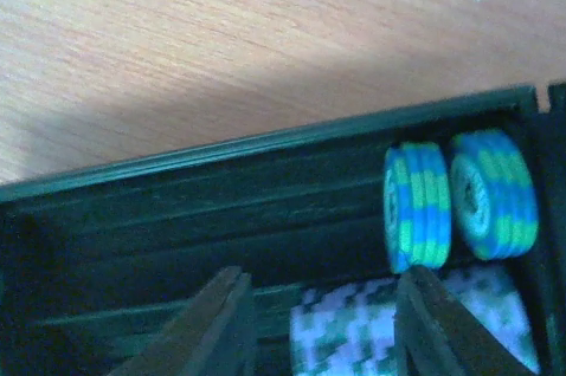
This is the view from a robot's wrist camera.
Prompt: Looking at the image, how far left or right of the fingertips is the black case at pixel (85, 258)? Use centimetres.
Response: 9.7 centimetres left

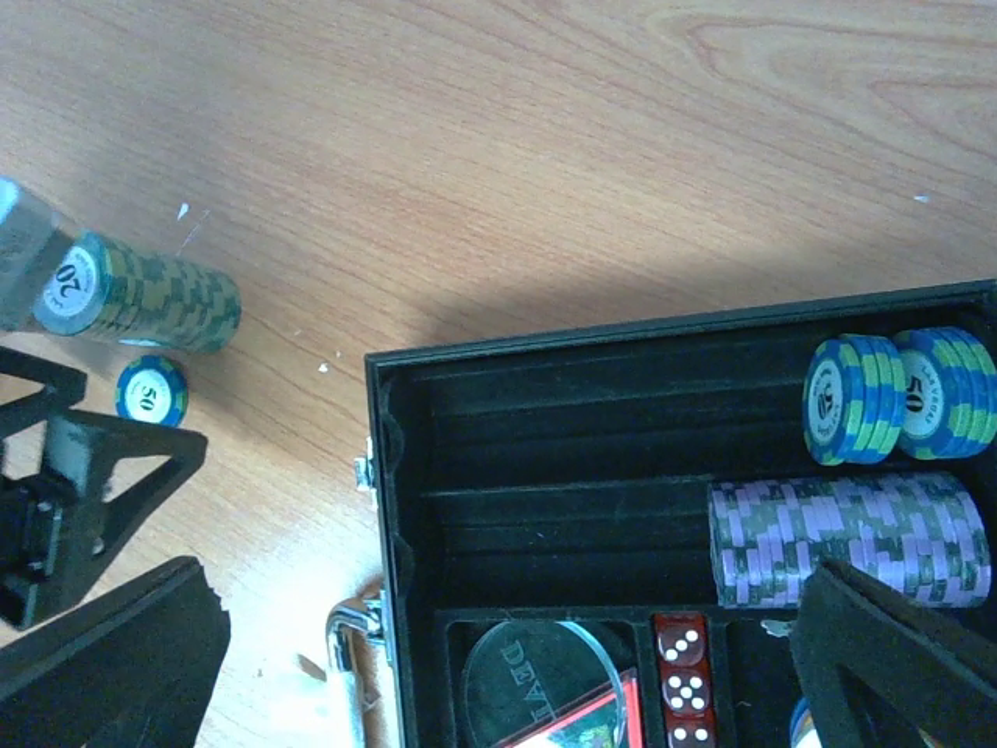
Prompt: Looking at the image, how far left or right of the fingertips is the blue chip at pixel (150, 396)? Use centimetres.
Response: 16.8 centimetres left

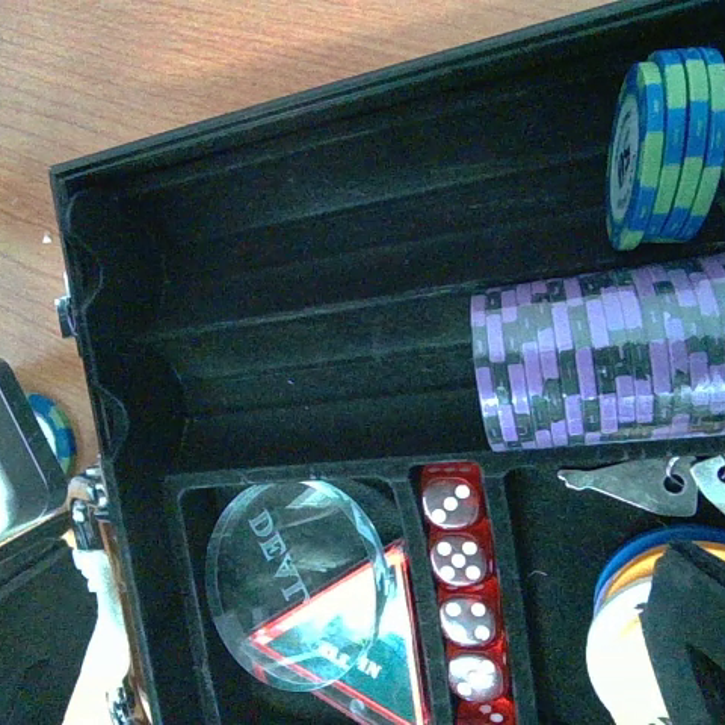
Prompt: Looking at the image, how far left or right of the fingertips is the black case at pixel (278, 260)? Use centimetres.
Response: 2.7 centimetres left

